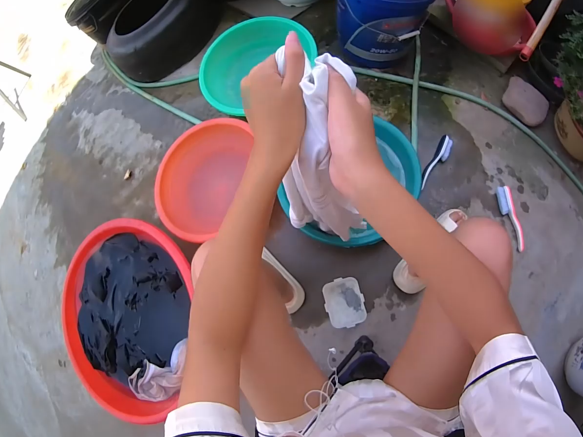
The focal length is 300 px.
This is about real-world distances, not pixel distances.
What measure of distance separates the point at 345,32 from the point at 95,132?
116.3 cm

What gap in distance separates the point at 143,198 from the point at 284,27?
0.756 m

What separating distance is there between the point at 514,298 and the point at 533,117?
1.956 feet

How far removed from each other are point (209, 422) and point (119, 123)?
1.285 meters

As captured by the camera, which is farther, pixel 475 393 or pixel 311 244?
pixel 311 244

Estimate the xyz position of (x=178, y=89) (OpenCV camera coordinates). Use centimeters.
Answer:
(-46.5, -51.5, 106.9)

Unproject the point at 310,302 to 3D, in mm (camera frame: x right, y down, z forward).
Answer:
(47, 222, 771)

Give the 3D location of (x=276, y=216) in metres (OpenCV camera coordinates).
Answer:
(-0.042, -0.007, 0.866)

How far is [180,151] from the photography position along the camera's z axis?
2.728 feet

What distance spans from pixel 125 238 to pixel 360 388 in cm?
73.5

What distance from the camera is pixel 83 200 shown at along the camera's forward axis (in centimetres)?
108.0

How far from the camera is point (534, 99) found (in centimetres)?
70.2

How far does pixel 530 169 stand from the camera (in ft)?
2.390

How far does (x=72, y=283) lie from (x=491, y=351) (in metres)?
1.089

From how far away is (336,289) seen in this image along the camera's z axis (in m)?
0.760

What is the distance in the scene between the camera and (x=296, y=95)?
0.812ft

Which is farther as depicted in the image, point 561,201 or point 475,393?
point 561,201

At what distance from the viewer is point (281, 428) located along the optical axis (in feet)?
1.288

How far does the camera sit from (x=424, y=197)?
2.542 feet

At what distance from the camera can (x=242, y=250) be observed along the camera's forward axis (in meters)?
0.278
